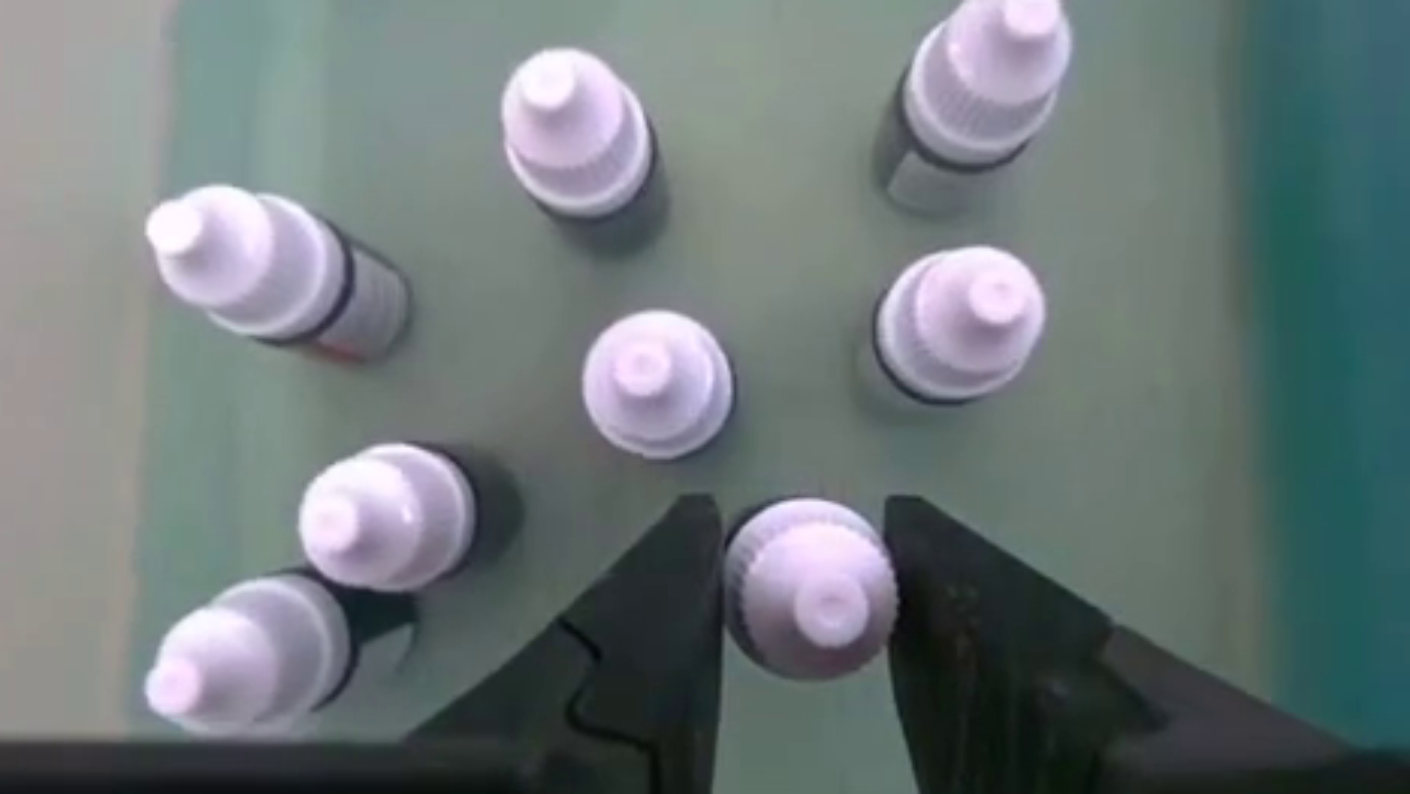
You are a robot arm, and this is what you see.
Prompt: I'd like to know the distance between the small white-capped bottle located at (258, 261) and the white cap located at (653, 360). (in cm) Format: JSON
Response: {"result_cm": 4.7}

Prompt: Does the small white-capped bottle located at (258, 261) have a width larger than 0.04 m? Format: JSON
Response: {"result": false}

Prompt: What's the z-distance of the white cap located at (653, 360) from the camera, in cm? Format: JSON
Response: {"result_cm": 10.5}

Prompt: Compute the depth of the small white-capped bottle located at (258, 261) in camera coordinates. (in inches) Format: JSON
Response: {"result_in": 4.3}

